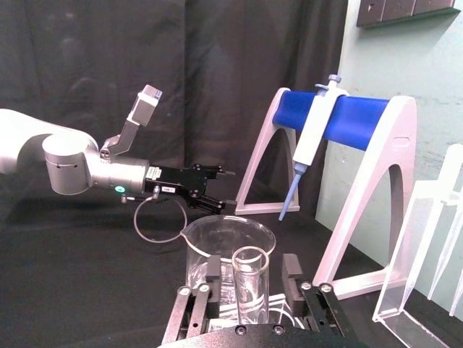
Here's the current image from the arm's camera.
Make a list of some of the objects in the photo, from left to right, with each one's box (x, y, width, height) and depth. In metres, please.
- clear glass beaker: [182, 215, 94, 89]; 0.337 m
- white pipette: [400, 144, 63, 166]; 0.293 m

